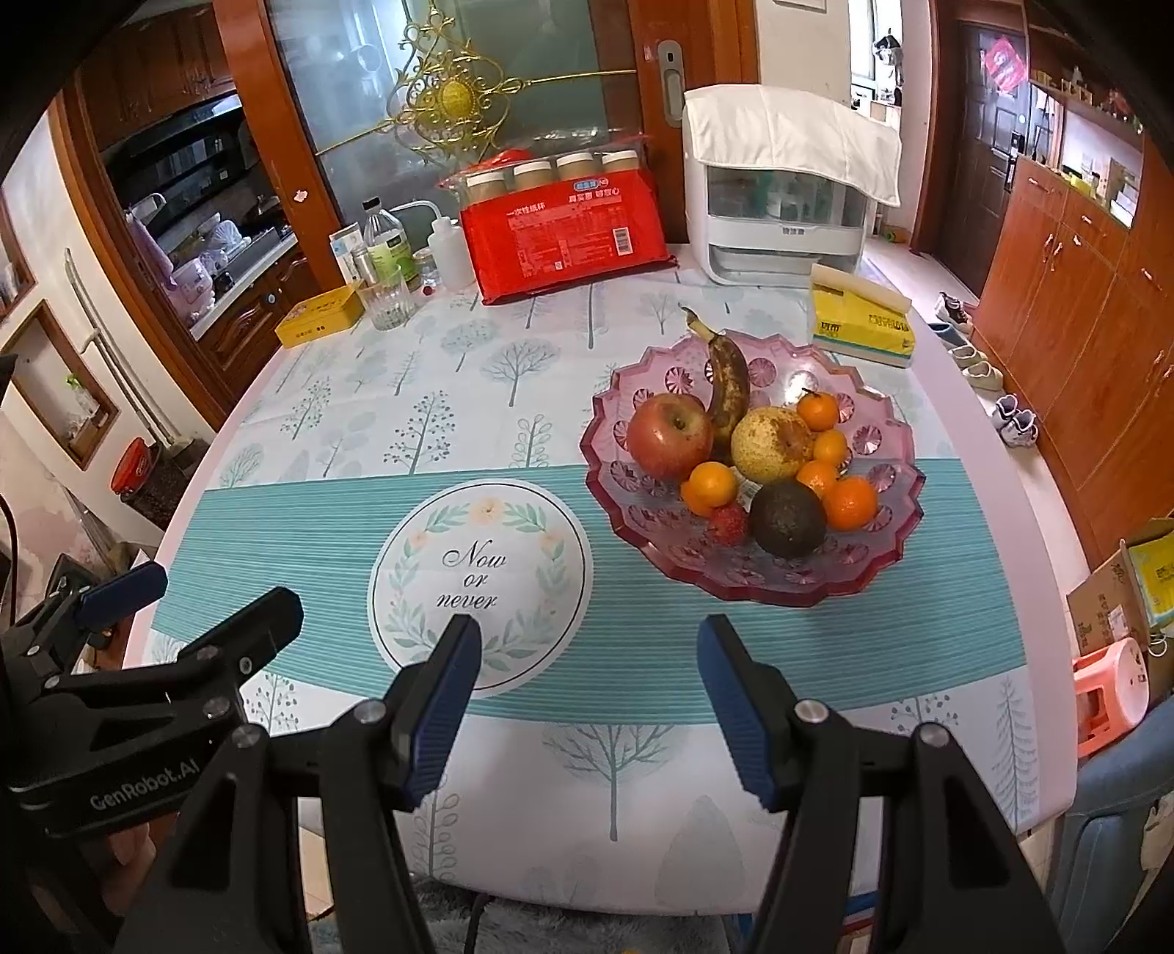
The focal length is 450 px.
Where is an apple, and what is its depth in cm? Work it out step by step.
Pixel: (670, 434)
Edge pixels: (636, 462), (705, 408)
Size in pixels = √((705 − 636)² + (462 − 408)²) = 88 px
True size ≈ 6.6 cm
Distance = focal length × true size / size in pixels = 450 × 6.6 / 88 = 33.8 cm
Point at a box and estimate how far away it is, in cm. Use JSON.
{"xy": [863, 323], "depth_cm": 42.1}
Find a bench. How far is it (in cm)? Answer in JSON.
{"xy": [954, 661], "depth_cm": 25.4}
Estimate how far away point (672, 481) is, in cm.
33.4
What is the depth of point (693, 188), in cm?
48.3
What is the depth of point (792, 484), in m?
0.303
